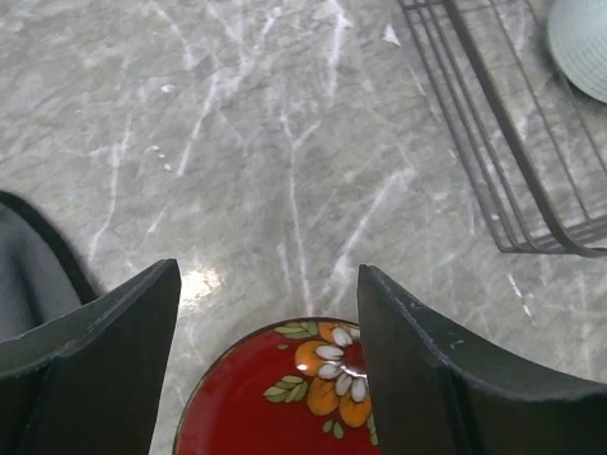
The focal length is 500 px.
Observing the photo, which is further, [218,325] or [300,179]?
[300,179]

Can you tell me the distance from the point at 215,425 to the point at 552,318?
0.247 metres

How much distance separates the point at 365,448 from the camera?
29.2 cm

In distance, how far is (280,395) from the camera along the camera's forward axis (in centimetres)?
29.2

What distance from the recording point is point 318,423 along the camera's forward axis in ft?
0.957

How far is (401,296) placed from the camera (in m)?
0.116

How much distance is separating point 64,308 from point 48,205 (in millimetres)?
75

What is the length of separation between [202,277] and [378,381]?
0.762ft

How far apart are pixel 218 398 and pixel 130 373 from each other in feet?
0.611

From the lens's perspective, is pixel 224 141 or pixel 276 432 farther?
pixel 224 141

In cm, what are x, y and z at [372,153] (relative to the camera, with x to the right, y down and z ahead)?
(5.0, -5.5, 36.8)

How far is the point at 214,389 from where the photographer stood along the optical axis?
280mm

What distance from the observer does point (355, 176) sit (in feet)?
1.191

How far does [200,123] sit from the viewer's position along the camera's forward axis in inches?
13.98

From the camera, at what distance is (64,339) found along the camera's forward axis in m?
0.086

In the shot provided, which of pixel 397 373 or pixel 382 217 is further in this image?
pixel 382 217

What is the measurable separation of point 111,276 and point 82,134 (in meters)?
0.103

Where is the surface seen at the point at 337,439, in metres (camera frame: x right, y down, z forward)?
(0.020, 0.123, 0.291)

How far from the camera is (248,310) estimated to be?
334 mm

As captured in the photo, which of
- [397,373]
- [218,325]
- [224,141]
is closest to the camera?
[397,373]

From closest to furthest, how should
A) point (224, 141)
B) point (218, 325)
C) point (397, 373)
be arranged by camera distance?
1. point (397, 373)
2. point (218, 325)
3. point (224, 141)

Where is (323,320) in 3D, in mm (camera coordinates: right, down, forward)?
(12, 55, 296)

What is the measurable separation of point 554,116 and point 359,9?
175 millimetres
